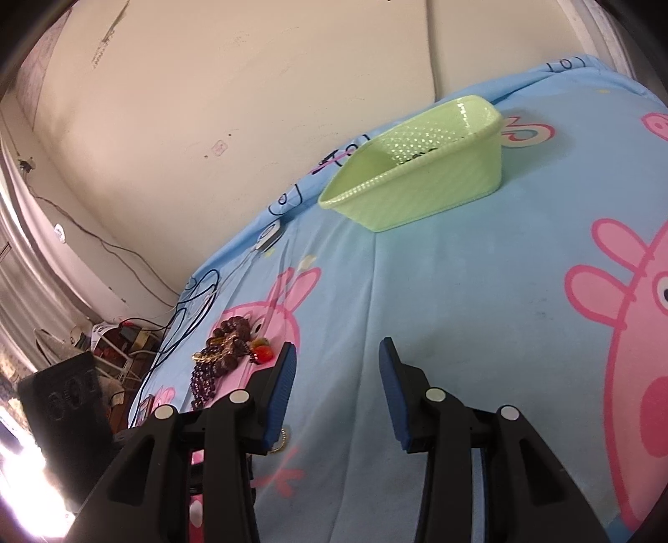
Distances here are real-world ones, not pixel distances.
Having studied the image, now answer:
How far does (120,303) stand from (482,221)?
3.152 ft

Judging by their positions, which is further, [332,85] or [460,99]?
[332,85]

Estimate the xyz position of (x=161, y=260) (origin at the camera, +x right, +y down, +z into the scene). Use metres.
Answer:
(-0.556, -0.078, 0.679)

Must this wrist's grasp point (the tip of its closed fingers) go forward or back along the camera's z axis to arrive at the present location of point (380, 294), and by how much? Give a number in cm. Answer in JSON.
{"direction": "forward", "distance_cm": 4.6}

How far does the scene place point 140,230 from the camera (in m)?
0.60

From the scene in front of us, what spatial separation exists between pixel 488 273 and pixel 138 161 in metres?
0.73

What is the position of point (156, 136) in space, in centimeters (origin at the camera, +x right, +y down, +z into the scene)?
(-40.7, -33.7, 39.9)

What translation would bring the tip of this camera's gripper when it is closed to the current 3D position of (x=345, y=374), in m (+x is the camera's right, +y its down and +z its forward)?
(0.005, 0.017, 0.020)

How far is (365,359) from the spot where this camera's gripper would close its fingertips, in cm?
2.5

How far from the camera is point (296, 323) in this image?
222mm

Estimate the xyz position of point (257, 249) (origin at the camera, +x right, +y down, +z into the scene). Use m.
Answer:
(-0.144, -0.066, 0.451)

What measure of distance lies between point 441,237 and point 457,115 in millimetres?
183

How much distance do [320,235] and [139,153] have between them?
1.784 ft

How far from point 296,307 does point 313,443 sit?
0.14m

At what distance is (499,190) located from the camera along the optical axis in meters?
0.16

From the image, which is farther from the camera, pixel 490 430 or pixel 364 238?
pixel 364 238

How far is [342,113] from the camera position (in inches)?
14.27

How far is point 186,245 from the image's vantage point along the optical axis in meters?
0.62

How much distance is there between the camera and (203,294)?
0.56 metres

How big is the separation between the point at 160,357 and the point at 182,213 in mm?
362

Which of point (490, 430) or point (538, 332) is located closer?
point (490, 430)

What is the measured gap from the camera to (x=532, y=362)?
81 millimetres

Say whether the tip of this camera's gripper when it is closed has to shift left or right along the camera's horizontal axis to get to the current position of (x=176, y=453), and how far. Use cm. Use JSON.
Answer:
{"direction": "left", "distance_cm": 4.8}

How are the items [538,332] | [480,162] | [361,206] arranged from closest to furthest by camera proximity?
[538,332]
[480,162]
[361,206]

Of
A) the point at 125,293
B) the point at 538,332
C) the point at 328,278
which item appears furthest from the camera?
the point at 125,293

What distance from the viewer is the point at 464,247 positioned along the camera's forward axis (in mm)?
151

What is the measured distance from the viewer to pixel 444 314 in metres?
0.13
